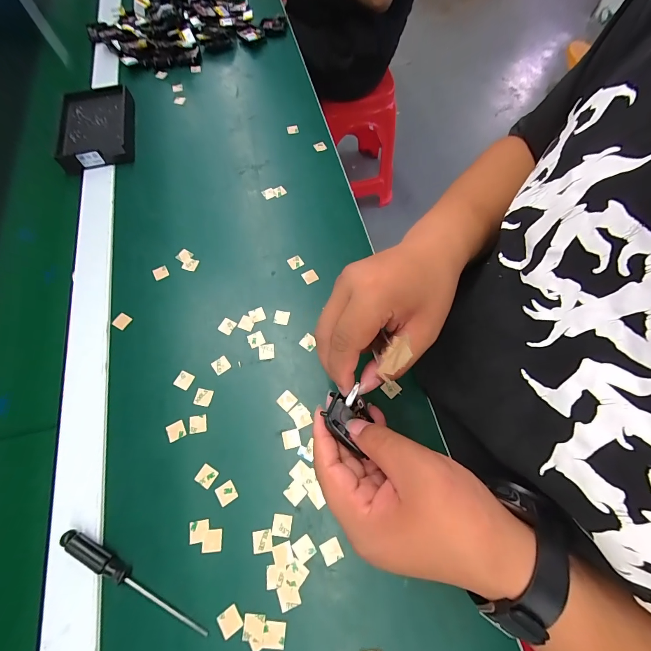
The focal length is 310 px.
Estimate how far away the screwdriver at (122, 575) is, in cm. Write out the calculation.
Edge pixels: (60, 537), (208, 632)
True span parallel to the image plane: about 13.3 cm
Span in the image = sqrt((208 - 60)^2 + (632 - 537)^2) = 176 px
Depth = focal length * true span / span in the image = 310 * 13.3 / 176 = 23.4 cm
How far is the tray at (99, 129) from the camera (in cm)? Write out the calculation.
Edge pixels: (95, 89), (95, 167)
True span parallel to the image plane: about 11.0 cm
Span in the image = 167 - 89 = 78 px
Depth = focal length * true span / span in the image = 310 * 11.0 / 78 = 43.7 cm
